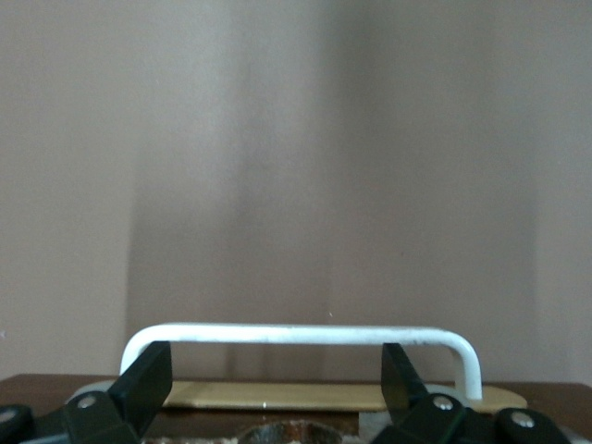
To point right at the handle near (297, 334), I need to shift 0.010 m to the right and 0.008 m up.
